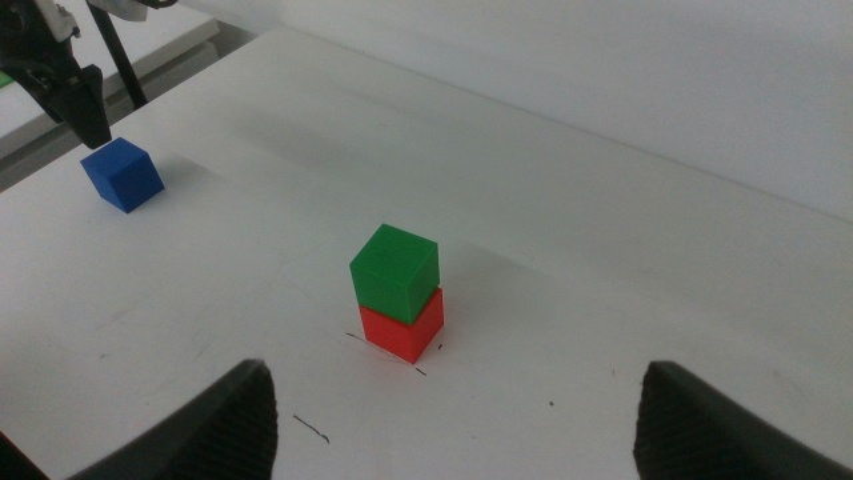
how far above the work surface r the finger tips 34.0 cm.
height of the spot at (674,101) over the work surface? 7.2 cm.
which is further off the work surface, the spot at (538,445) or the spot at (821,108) The spot at (821,108).
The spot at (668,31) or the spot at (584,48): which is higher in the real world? The spot at (668,31).
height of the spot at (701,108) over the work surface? 7.3 cm.
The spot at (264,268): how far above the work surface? 0.0 cm.
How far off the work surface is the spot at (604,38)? 11.8 cm.
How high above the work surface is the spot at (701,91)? 9.1 cm.
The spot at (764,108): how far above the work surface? 9.4 cm.
